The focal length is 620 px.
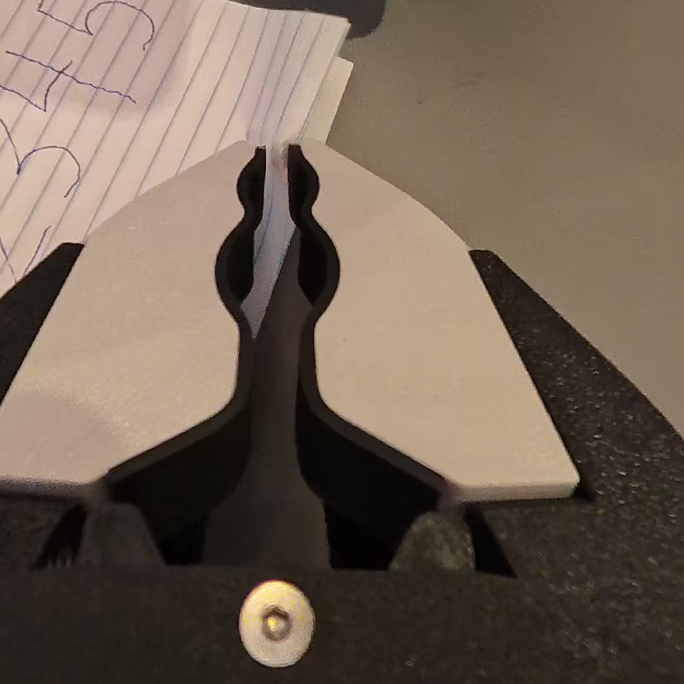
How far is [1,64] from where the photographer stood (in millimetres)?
132

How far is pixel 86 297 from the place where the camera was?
8.4 cm

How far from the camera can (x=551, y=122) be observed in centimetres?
18.4

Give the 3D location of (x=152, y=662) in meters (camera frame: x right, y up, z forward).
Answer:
(-0.015, -0.023, 0.053)

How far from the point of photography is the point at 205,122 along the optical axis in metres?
0.148

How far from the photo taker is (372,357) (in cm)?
8.1

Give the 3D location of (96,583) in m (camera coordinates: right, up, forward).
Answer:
(-0.021, -0.019, 0.056)

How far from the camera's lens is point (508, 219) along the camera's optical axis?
0.177 meters

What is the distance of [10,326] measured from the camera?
3.12 inches

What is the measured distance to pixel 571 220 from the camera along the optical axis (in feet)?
0.602

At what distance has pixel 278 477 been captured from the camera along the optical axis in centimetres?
15.2

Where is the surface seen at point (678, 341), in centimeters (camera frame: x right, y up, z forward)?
(9.4, 0.4, 19.2)
